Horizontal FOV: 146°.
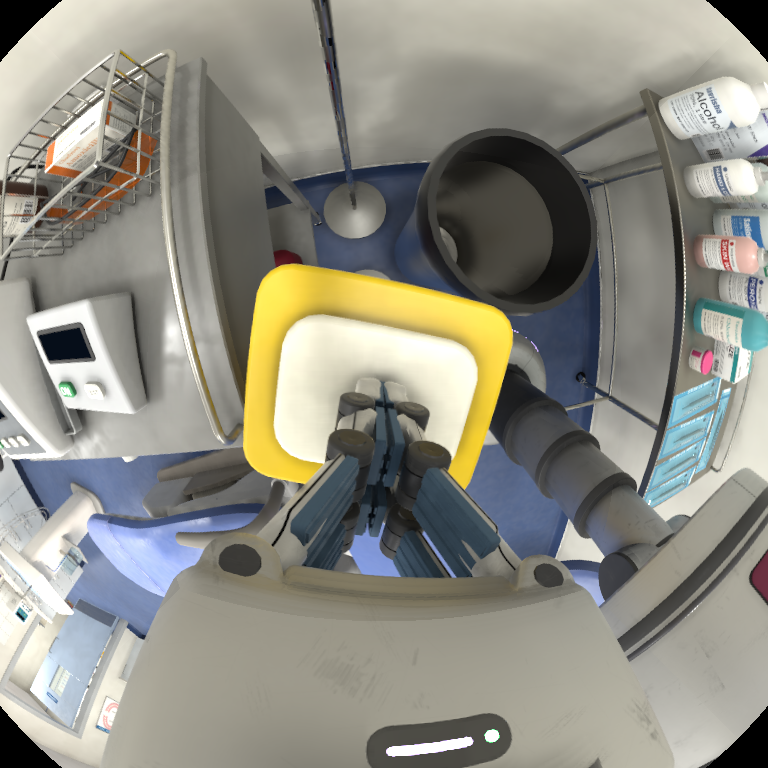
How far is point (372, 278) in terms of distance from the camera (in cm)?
15.8

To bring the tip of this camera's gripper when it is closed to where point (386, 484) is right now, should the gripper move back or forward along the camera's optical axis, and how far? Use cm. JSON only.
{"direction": "back", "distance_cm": 4.3}

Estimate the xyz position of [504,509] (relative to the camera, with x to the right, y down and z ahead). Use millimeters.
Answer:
(656, 683, 1459)

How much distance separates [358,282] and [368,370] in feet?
0.158

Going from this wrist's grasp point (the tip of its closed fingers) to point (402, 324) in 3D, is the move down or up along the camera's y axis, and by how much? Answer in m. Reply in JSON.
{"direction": "up", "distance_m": 0.059}

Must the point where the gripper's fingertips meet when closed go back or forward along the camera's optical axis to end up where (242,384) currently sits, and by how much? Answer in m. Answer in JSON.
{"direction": "forward", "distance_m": 0.089}

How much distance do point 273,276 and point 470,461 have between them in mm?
167

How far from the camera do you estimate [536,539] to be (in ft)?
5.216

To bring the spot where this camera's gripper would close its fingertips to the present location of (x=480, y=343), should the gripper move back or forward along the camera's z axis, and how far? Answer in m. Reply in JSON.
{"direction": "forward", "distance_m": 0.024}

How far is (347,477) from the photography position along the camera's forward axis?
0.254 feet

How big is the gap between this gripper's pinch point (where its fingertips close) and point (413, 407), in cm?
3.1

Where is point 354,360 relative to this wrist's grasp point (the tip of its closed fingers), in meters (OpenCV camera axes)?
(-0.010, -0.038, 0.009)

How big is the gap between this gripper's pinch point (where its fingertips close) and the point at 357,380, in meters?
0.032

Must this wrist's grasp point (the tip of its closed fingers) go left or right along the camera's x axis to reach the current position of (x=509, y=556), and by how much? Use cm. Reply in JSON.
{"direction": "right", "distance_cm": 3.6}

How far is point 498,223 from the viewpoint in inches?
25.68

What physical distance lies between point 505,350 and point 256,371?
14.9 centimetres

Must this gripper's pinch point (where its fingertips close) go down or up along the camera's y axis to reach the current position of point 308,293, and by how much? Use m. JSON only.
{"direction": "up", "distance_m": 0.075}

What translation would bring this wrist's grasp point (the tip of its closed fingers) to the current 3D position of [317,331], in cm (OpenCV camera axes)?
(-2.9, -5.3, 0.4)

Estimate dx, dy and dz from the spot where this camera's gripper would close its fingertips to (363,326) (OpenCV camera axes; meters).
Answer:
(-0.006, -0.055, 0.006)

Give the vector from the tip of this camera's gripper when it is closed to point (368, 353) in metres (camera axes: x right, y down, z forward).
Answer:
(-0.003, -0.042, 0.009)
